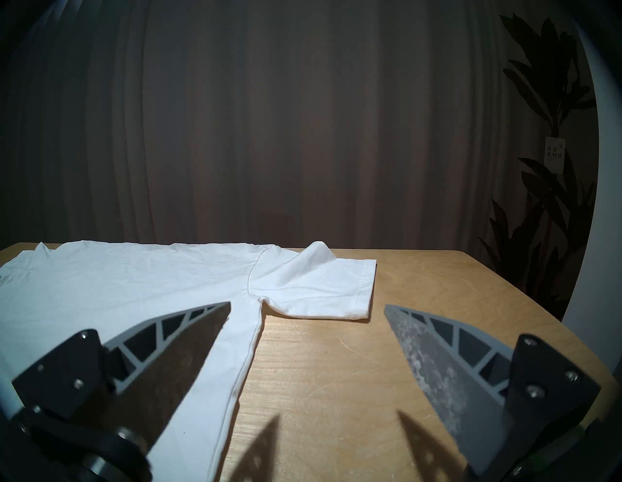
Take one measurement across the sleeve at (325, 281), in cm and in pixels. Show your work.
True size ~ 17.5 cm
Opposite edges: (250, 272), (372, 287)
Size in pixels = sqrt((372 - 250)**2 + (287 - 272)**2) = 123 px
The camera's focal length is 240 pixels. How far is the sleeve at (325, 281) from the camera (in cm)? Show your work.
Distance from the camera = focal length * true size / size in pixels = 240 * 17.5 / 123 = 34.1 cm
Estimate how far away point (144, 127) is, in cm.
92.7
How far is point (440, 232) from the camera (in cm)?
100.9
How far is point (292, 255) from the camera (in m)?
0.422
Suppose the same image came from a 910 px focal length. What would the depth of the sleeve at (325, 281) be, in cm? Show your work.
Distance from the camera = focal length * true size / size in pixels = 910 * 17.5 / 123 = 129.5 cm
